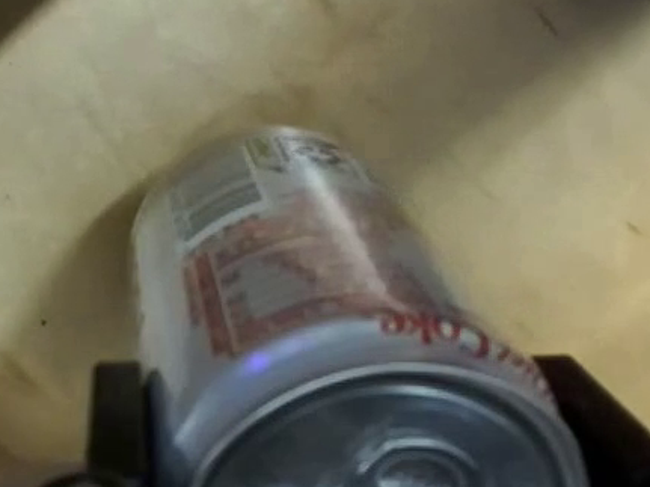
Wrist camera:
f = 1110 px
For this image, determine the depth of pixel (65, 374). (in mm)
around 257 mm

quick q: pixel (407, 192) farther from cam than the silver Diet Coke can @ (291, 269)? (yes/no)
yes

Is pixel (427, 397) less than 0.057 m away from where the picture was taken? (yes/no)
no

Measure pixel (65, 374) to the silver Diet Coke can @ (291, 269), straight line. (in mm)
around 119 mm

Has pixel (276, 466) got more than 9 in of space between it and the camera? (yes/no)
no

